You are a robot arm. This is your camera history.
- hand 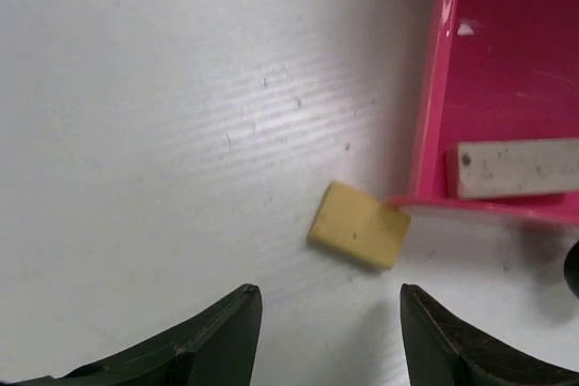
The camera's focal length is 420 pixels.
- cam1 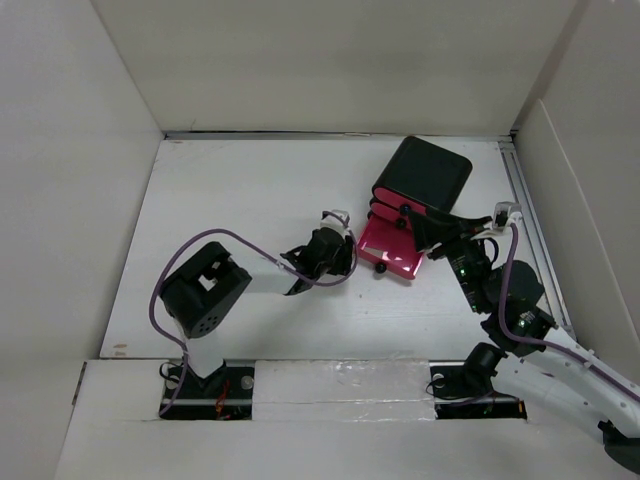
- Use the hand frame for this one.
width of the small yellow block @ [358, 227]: 0.023 m
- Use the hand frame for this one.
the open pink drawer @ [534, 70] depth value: 0.174 m
